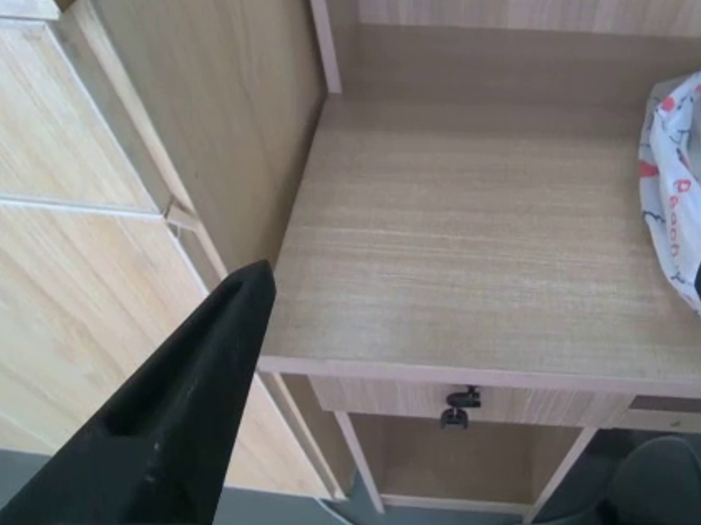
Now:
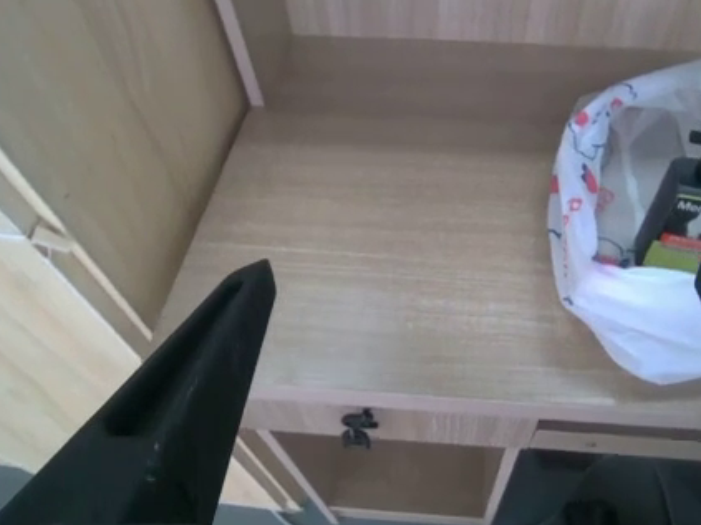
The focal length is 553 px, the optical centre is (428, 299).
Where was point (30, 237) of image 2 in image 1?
[166, 216]
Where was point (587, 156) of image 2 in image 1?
[675, 140]
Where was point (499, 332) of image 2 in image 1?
[602, 311]
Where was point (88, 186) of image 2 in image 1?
[211, 167]
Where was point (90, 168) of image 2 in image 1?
[213, 149]
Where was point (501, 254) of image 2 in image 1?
[594, 236]
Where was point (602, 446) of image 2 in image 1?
[687, 426]
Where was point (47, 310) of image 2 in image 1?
[158, 291]
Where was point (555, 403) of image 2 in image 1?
[665, 379]
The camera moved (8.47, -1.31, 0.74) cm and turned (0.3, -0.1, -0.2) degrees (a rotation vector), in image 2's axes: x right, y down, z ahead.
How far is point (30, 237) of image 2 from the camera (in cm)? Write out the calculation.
In image 1: (166, 216)
Lens distortion: small
Corrected for the turn = (166, 216) rotated by (-0.3, 0.1, 0.2) degrees = (168, 218)
Shift in x = 168 − 30 = 138 px
Pixels from centre = 168 − 428 = -260 px
Depth = (focal length × move right − pixels from centre × move ahead) ÷ shift = (553 × 8.47 − (-260) × 0.74) ÷ 138 = (4683.91 − (-192.4)) ÷ 138 = 4876.31 ÷ 138 = 35.3 cm
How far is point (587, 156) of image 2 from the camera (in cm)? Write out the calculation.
In image 1: (675, 140)
Lens distortion: small
Corrected for the turn = (675, 140) rotated by (-0.3, 0.1, 0.2) degrees = (676, 144)
Shift in x = 676 − 587 = 89 px
Pixels from centre = 676 − 428 = 248 px
Depth = (focal length × move right − pixels from centre × move ahead) ÷ shift = (553 × 8.47 − 248 × 0.74) ÷ 89 = (4683.91 − 183.52) ÷ 89 = 4500.39 ÷ 89 = 50.6 cm
